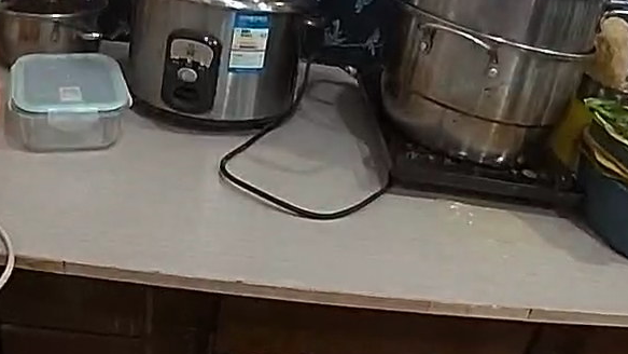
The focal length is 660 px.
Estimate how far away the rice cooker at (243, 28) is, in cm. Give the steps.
Real span: about 23.2 cm
Edge pixels: (131, 15), (305, 36)
Apparent span = sqrt((305 - 131)^2 + (36 - 15)^2) = 175 px
Depth = focal length * real span / apparent span = 660 * 23.2 / 175 = 87.5 cm
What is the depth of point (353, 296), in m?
0.631
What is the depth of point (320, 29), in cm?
112.8
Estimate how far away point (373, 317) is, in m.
0.763
